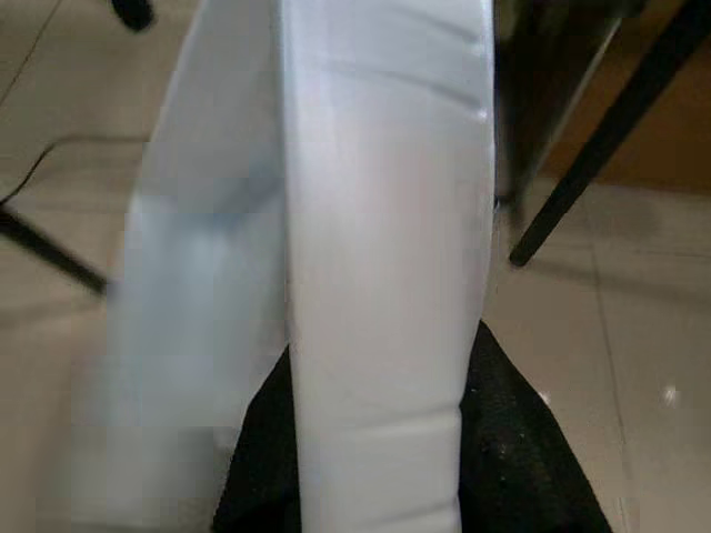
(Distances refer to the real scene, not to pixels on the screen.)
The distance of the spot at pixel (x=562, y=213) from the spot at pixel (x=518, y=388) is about 0.601 m.
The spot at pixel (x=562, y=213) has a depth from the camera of 0.599 m.
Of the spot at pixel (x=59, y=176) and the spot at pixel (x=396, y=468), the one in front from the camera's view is the spot at pixel (x=396, y=468).
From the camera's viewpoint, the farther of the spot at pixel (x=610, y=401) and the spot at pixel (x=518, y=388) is the spot at pixel (x=610, y=401).
